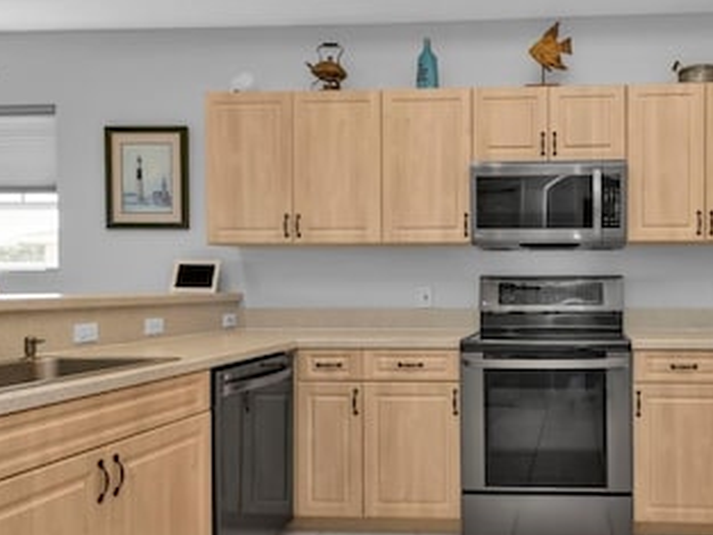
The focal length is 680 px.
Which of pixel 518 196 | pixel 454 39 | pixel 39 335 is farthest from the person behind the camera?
pixel 454 39

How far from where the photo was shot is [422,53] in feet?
12.3

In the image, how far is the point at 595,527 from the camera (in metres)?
2.88

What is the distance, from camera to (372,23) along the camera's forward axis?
160 inches

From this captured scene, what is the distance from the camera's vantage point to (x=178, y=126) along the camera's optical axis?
443cm

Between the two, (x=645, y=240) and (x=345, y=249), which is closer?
(x=645, y=240)

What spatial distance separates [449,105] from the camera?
3474 millimetres

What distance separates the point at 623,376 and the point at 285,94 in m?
2.23

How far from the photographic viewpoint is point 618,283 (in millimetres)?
3514

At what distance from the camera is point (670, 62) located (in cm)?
356

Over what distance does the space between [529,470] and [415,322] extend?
116 centimetres

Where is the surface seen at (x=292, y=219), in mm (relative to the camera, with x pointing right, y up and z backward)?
(-299, 241, -3713)

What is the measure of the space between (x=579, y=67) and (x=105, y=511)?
311 centimetres

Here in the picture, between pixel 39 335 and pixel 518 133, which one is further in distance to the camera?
pixel 518 133

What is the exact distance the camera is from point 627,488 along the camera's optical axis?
9.40ft

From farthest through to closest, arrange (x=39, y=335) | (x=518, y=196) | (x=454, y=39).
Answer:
(x=454, y=39)
(x=518, y=196)
(x=39, y=335)

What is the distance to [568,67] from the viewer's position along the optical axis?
146 inches

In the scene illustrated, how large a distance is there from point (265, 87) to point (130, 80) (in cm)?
84

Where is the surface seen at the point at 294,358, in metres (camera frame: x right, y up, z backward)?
(-0.27, -0.45, -3.39)

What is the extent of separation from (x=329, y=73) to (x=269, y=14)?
54cm

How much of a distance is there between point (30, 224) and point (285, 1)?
7.11ft

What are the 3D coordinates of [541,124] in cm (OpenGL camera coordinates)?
(93, 72, -334)

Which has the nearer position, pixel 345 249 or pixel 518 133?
pixel 518 133
